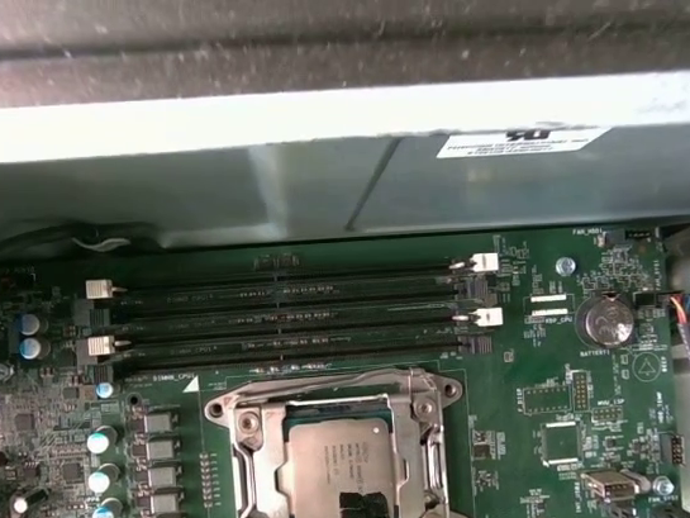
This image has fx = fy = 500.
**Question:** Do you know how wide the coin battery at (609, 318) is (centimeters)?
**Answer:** 2.3 cm

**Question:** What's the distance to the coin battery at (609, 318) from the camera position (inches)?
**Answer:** 7.9 in

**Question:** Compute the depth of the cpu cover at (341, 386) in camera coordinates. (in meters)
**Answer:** 0.199 m

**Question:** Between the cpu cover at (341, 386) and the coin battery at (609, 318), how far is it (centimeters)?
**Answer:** 11.2 cm

